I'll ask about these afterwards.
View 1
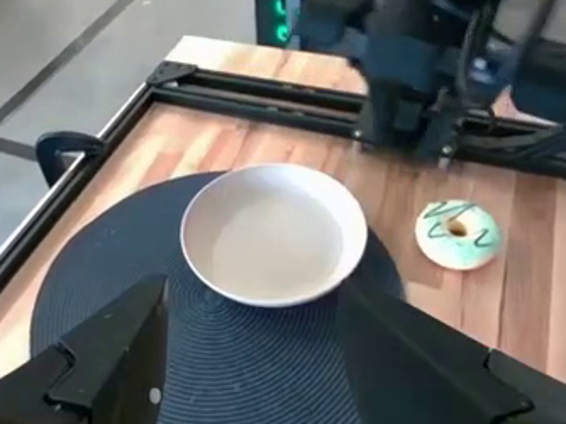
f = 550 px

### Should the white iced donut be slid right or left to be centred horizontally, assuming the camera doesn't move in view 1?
Left.

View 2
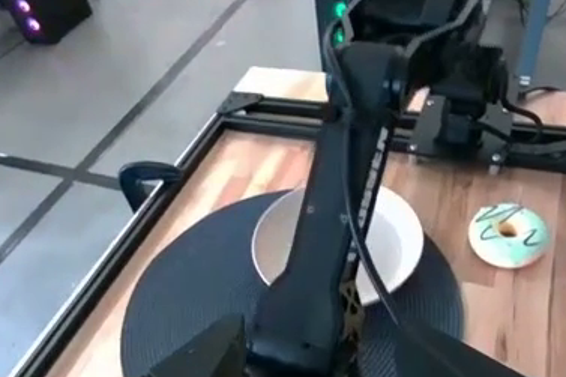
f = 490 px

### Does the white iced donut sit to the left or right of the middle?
Right.

